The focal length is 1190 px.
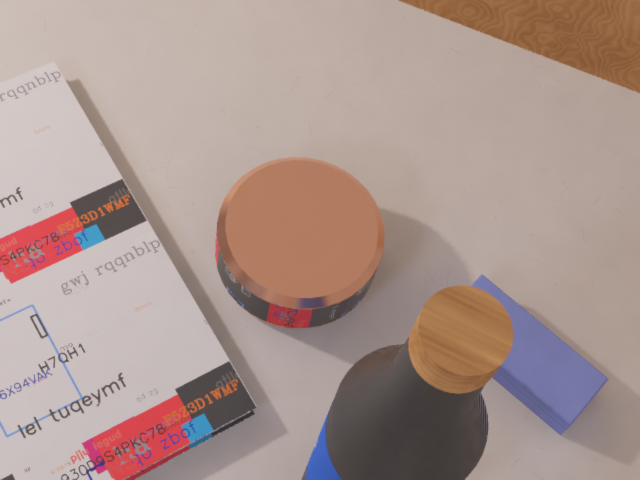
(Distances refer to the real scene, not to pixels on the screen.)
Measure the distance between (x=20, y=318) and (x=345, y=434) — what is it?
21.5 cm

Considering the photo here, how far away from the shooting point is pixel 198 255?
621 mm

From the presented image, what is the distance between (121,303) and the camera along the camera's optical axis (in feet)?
1.943

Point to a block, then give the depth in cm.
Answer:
[543,367], 59.5 cm

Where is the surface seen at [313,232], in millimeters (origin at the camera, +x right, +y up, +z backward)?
(-3, 4, -595)

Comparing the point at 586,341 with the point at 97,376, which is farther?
the point at 586,341

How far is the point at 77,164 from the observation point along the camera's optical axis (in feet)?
2.043

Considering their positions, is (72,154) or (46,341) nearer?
(46,341)

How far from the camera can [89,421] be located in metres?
0.565

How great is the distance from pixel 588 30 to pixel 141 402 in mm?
507

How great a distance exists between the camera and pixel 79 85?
0.657 meters

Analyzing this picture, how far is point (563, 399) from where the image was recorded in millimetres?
589

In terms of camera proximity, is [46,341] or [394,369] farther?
[46,341]

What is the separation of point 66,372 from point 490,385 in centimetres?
21.3

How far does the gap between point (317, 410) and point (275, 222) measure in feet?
0.315

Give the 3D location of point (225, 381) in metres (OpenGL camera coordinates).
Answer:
(-0.046, -0.069, -0.581)

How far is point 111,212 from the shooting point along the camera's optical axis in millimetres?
613

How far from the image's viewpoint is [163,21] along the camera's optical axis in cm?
68.2
